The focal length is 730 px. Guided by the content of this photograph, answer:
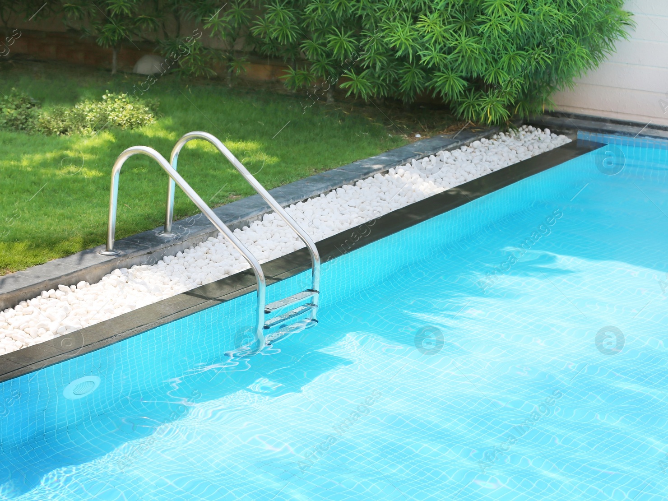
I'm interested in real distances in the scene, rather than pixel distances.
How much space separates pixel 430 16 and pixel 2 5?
5.90 metres

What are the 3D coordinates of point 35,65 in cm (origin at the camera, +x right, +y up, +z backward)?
(-373, 232, -915)

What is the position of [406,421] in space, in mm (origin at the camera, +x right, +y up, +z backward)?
(347, -819, -3494)

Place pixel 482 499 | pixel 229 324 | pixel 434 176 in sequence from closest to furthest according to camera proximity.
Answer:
pixel 482 499 < pixel 229 324 < pixel 434 176

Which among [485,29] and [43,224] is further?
[485,29]

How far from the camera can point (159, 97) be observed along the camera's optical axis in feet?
25.6

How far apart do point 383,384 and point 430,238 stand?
179 centimetres

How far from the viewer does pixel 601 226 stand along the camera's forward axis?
6.08 meters

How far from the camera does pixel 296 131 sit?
279 inches

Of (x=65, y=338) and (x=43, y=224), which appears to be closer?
(x=65, y=338)

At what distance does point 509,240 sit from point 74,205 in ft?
10.6

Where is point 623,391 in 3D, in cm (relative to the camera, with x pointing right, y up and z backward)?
(151, -74, -381)

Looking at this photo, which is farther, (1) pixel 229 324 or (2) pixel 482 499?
(1) pixel 229 324

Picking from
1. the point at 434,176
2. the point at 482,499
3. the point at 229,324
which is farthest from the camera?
the point at 434,176

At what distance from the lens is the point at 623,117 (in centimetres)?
855

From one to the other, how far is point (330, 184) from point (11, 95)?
3.49m

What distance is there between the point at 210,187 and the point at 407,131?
284cm

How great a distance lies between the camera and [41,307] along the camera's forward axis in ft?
11.9

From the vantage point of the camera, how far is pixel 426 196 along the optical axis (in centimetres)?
582

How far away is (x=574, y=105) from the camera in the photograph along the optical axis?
8.74 meters

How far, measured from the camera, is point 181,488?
116 inches

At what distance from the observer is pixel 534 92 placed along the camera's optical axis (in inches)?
301

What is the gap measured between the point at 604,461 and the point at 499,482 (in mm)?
533
